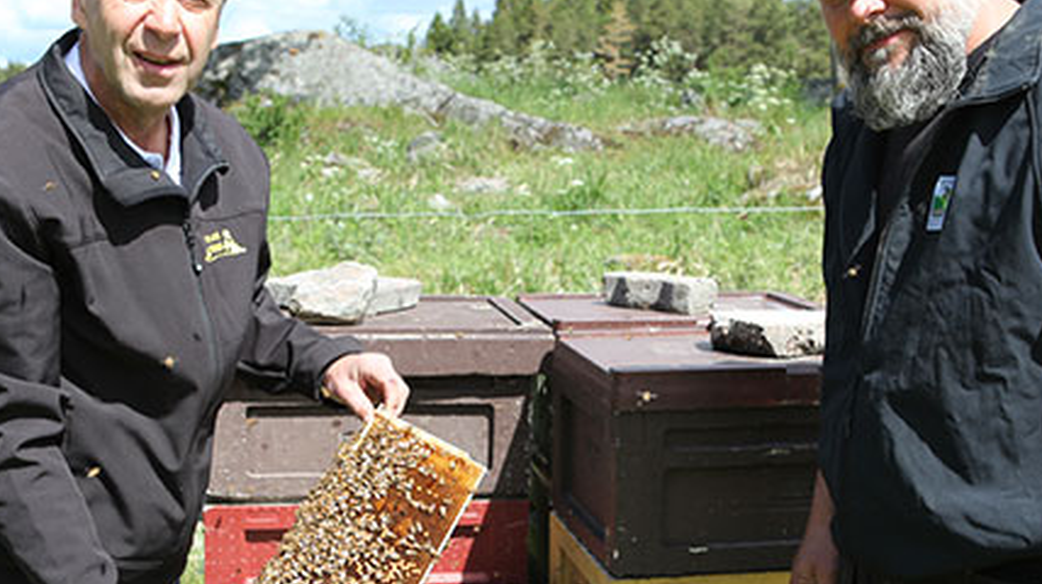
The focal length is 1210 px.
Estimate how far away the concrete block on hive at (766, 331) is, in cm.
272.1
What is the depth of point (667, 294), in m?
3.562
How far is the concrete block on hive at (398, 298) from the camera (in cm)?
334.4
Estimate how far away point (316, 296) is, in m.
3.146
